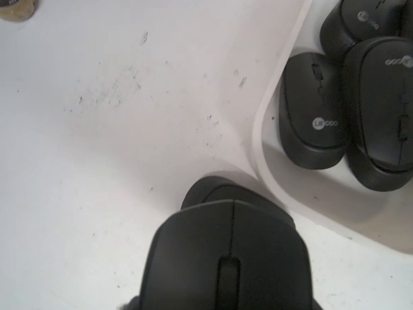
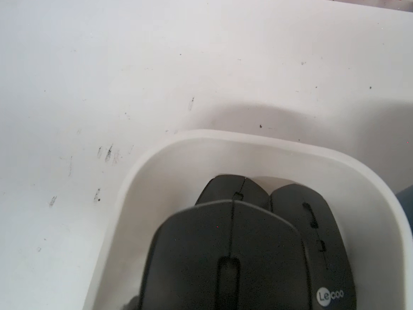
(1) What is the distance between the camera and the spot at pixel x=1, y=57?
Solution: 29 centimeters
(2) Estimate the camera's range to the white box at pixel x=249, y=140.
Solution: 15 centimeters
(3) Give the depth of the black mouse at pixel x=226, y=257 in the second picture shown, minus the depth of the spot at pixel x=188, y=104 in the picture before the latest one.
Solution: -15 centimeters
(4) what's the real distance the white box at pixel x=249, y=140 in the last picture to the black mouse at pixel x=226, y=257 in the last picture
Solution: 9 centimeters
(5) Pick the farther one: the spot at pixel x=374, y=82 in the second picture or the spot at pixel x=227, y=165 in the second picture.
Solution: the spot at pixel x=374, y=82 in the second picture
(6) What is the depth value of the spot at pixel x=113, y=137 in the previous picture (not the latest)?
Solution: 22 centimeters
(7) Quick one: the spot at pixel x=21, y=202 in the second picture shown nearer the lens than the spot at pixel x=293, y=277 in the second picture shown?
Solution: nope
